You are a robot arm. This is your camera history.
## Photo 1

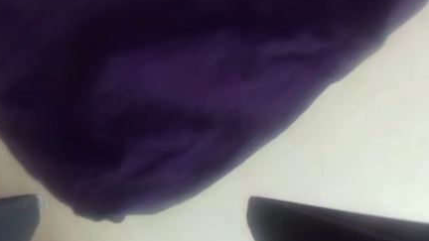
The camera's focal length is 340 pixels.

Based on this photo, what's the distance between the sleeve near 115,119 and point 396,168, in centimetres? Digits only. 18.7
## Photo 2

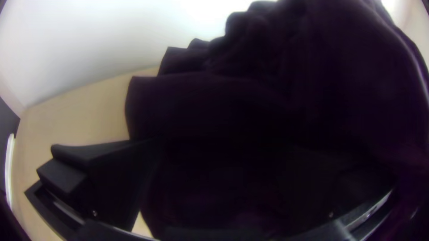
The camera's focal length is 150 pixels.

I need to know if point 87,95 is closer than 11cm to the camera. no
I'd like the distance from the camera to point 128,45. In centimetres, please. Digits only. 30.9
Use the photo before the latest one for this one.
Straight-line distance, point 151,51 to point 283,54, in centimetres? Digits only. 6.6
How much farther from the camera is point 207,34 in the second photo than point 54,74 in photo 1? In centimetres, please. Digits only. 26.7
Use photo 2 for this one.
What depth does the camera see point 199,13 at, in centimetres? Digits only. 37.4
